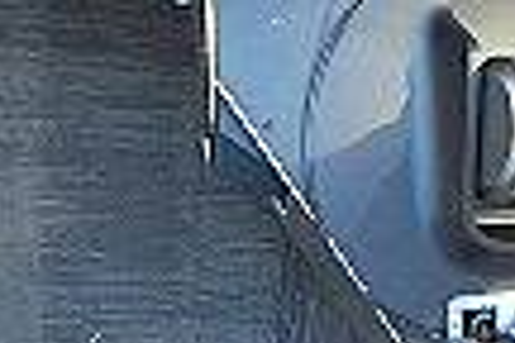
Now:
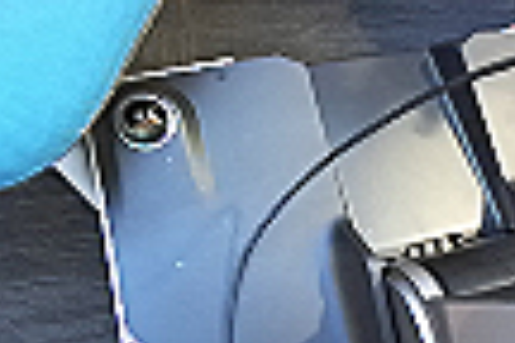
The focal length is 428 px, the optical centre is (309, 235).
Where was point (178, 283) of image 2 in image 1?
[271, 41]
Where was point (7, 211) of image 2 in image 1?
out of view
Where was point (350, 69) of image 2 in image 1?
out of view
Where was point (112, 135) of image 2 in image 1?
out of view
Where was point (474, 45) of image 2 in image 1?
out of view
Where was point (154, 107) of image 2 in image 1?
out of view
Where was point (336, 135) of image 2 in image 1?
out of view
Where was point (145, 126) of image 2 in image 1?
out of view
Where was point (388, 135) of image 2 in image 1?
out of view
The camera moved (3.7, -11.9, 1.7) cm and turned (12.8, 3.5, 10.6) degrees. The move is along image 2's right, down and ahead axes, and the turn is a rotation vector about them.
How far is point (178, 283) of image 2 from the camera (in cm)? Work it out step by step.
Same point in image 1: (271, 41)
Lens distortion: small
Corrected for the turn = (271, 41) rotated by (-12.8, -3.5, -10.6) degrees = (223, 157)
Disparity in y = 157 - 283 = -126 px
Pixels from centre = 157 - 235 = -78 px
Depth = (focal length · move down - pixels from centre · move ahead) / disparity = (428 · (-11.9) - (-78) · 1.7) / (-126) = (-5093.2 - (-132.6)) / (-126) = -4960.6 / (-126) = 39.4 cm
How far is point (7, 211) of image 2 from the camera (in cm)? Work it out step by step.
Same point in image 1: out of view, so can't triangulate
Estimated depth ≈ 62.1 cm
